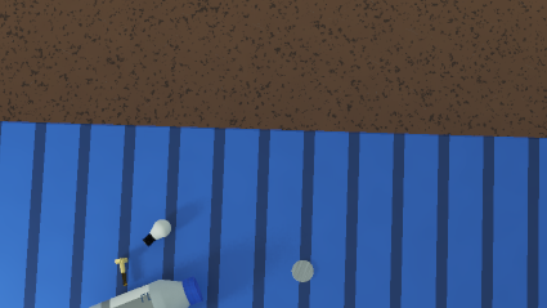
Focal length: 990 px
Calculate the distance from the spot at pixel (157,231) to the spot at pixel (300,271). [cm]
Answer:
around 16.9 centimetres
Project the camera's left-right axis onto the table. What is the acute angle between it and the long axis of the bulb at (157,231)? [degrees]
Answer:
around 41°
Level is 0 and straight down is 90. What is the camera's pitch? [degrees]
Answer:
around 84°
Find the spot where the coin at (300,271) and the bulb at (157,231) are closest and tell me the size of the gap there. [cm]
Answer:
around 14.5 centimetres
